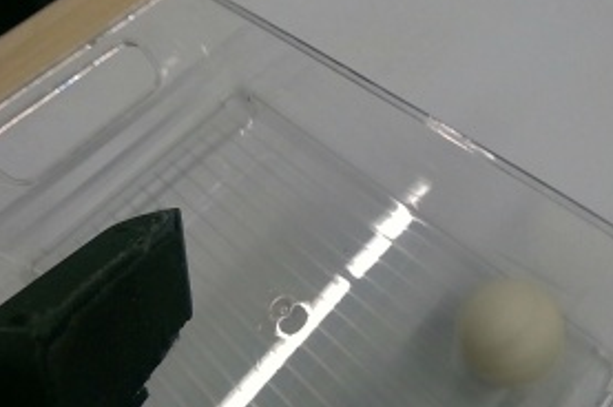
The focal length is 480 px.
the pale ball real width: 3.6 cm.
sensor-to-pale ball distance: 16.3 cm.
